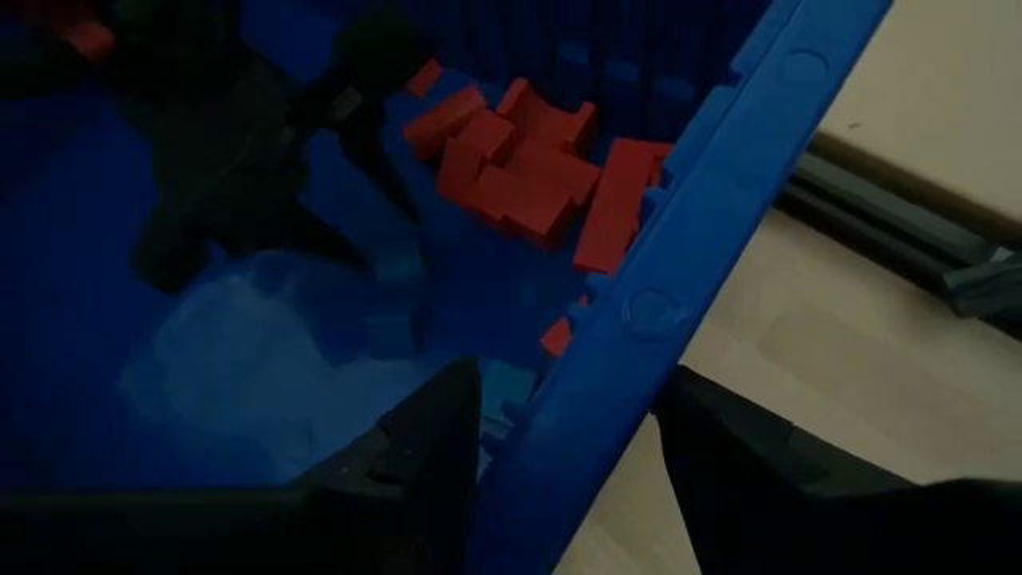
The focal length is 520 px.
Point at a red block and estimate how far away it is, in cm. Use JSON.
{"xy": [441, 122], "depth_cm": 35.1}
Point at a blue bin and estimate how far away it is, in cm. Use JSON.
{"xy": [203, 388], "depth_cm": 33.2}
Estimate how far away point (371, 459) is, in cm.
6.4
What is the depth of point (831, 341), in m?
0.270
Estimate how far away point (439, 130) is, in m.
0.351
